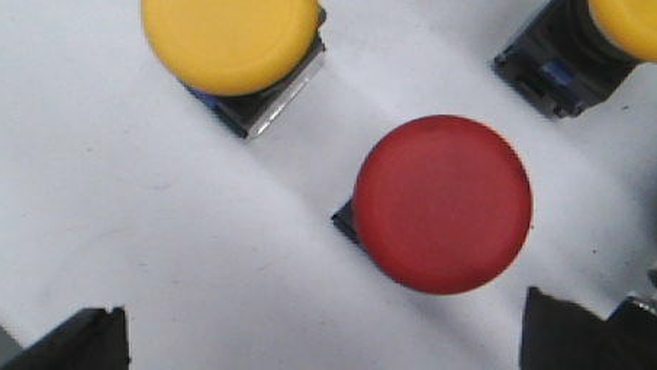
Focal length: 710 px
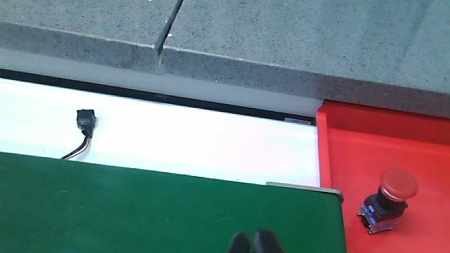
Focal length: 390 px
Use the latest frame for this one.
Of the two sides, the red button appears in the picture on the right.
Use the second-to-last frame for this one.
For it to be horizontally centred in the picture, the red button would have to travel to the left.
